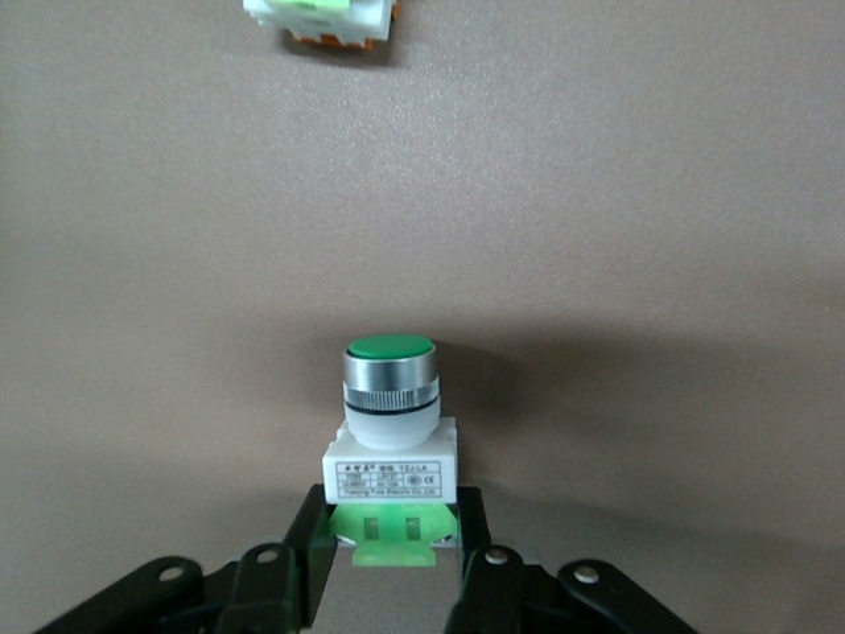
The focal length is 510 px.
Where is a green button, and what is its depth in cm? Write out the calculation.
Pixel: (383, 346)
Endpoints: (349, 347), (433, 347)
Apparent size = 433 - 349 = 84 px
Actual size ~ 2.4 cm
Depth = focal length * actual size / apparent size = 510 * 2.4 / 84 = 14.6 cm
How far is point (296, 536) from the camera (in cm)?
12.8
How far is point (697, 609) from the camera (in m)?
0.170
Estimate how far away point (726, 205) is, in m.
0.147
